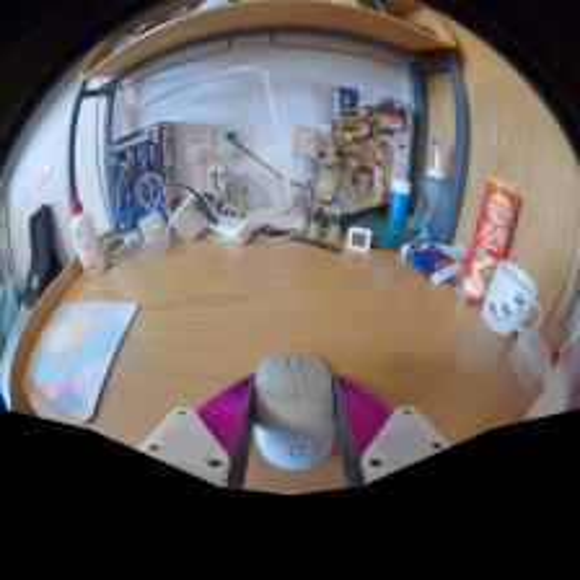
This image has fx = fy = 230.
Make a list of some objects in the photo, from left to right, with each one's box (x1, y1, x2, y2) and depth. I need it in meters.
white power adapter: [137, 212, 166, 246]; 0.439 m
white power adapter: [171, 197, 210, 241]; 0.428 m
white power adapter: [210, 220, 254, 243]; 0.411 m
robot figurine: [308, 132, 347, 243]; 0.389 m
small white square clock: [347, 225, 373, 251]; 0.416 m
blue cylindrical bottle: [388, 179, 412, 225]; 0.444 m

